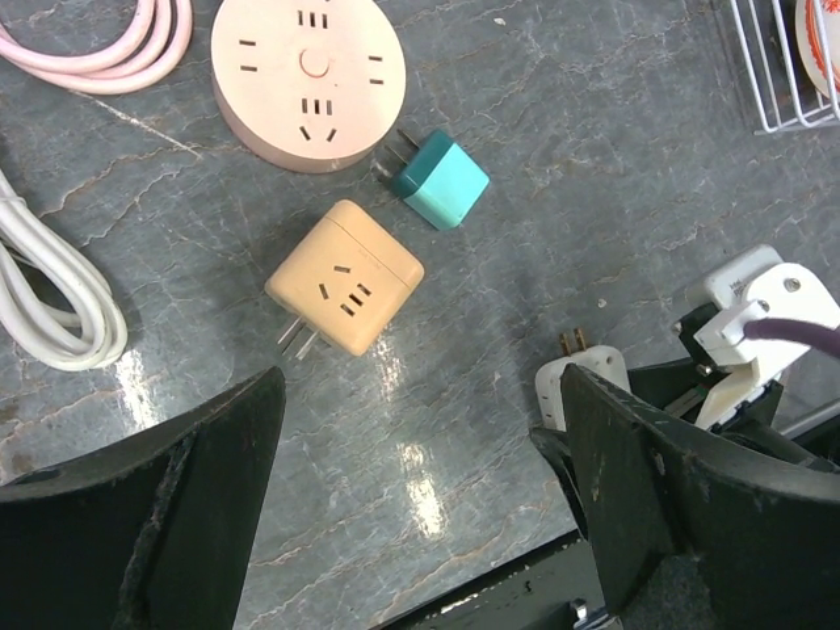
How wide should I open the fingers to get around the beige cube adapter at (344,277) in centimeters? Return JSON.
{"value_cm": 5.6}
Depth estimate for the round pink socket at (309,72), please. Measure in centimeters. Return JSON.
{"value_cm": 26.4}
In this image, which is closer: the beige cube adapter at (344,277) or the teal plug at (442,180)? Return JSON.
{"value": "beige cube adapter"}
Estimate the distance that separates the round pink socket at (309,72) and the teal plug at (442,180). Measure in centimeters. Return JSON.
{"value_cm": 9.0}
